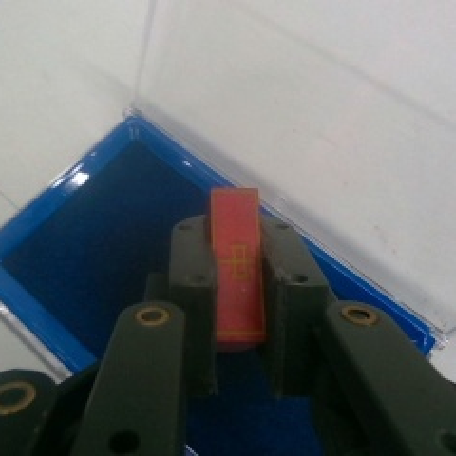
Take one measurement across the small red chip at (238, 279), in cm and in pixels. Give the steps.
Actual size ≈ 3.6 cm
Opposite edges: (233, 189), (242, 349)
Size in the image = √((242 − 233)² + (349 − 189)²) = 160 px
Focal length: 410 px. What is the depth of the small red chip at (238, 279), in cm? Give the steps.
Distance from the camera = focal length × actual size ÷ size in the image = 410 × 3.6 ÷ 160 = 9.2 cm
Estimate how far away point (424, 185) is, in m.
0.171
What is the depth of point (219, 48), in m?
0.200
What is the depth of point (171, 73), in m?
0.193
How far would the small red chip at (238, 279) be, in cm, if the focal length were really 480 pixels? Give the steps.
Distance from the camera = focal length × actual size ÷ size in the image = 480 × 3.6 ÷ 160 = 10.8 cm
